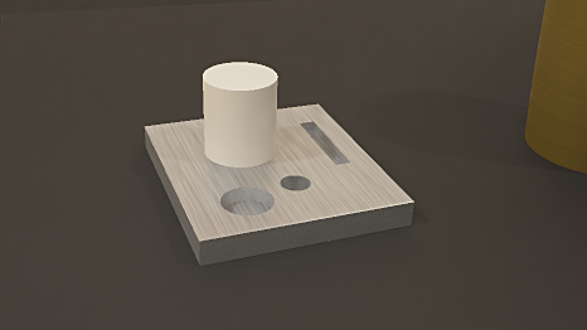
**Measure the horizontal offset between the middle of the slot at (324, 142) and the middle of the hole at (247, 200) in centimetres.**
8.2cm

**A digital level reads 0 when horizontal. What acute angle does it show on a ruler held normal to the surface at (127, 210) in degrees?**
90°

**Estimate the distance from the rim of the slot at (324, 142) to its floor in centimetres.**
0.6cm

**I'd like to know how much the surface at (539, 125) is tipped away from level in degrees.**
86°

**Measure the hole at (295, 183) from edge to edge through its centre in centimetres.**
1.7cm

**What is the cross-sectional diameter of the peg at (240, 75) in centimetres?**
4.1cm

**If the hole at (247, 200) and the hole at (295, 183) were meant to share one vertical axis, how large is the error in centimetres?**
3.2cm

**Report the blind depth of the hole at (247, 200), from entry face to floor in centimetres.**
0.8cm

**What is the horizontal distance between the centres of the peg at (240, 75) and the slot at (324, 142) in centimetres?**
5.1cm

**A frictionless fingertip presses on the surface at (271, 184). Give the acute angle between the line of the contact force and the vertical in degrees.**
1°

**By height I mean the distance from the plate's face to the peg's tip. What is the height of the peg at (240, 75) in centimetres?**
4.7cm

